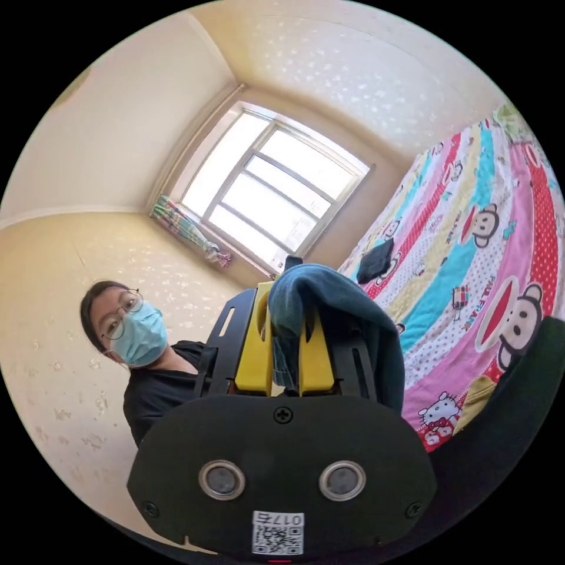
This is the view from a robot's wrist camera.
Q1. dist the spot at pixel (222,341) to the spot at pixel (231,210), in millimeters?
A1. It's about 2172 millimeters.

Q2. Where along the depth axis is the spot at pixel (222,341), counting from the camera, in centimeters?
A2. I'd say 7.6 centimeters.

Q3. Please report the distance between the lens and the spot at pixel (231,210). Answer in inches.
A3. 74.5 inches.

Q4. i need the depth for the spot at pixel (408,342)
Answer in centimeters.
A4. Roughly 36.9 centimeters from the viewpoint.

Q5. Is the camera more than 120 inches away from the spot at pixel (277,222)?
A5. No

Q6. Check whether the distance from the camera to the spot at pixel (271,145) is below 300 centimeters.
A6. Yes

